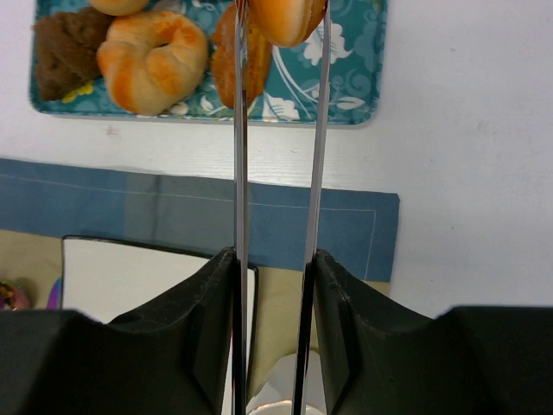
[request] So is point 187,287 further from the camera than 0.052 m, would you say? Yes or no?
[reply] yes
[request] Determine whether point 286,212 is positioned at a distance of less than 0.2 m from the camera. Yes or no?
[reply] no
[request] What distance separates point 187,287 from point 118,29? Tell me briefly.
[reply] Just about 0.330 m.
